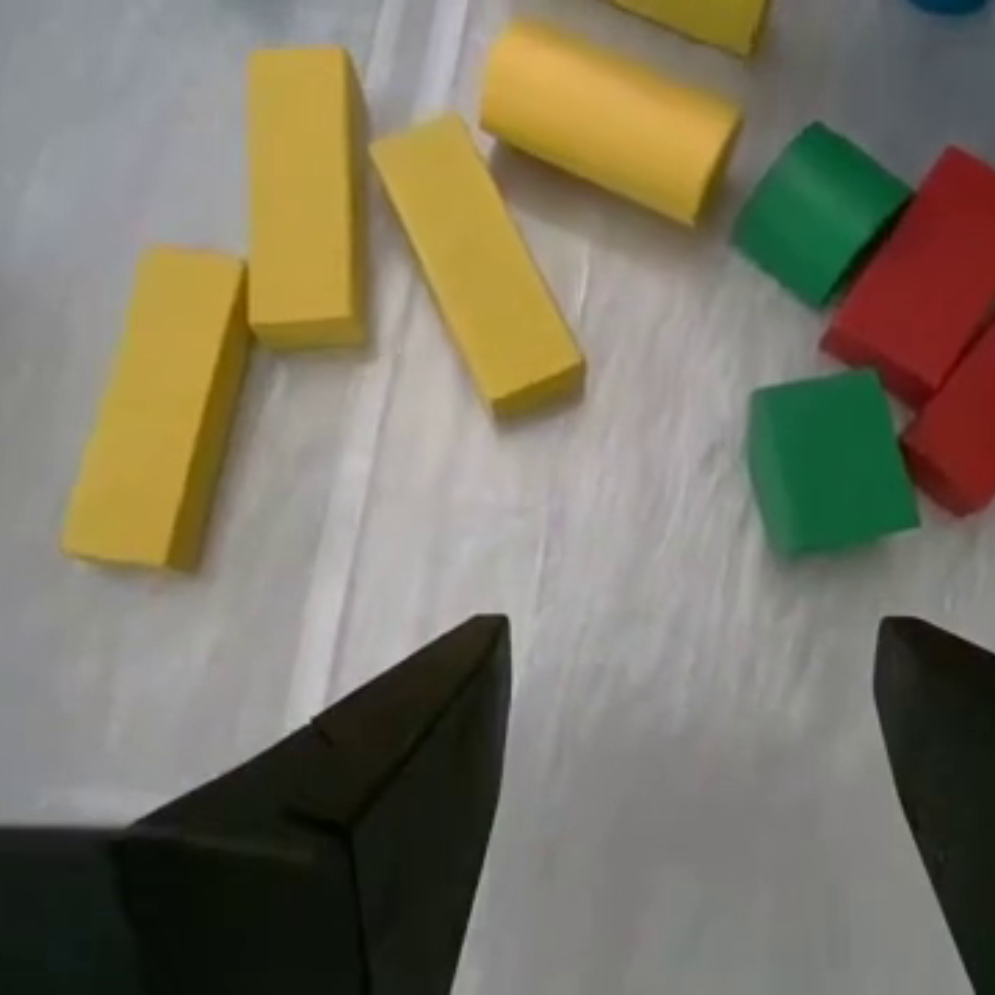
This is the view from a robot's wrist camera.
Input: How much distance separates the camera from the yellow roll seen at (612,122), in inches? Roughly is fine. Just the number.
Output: 8
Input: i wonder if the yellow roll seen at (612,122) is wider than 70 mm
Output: no
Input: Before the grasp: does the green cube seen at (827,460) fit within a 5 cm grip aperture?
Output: yes
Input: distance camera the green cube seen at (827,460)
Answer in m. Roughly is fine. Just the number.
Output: 0.20
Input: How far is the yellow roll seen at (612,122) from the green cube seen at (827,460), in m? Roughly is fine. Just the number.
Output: 0.09
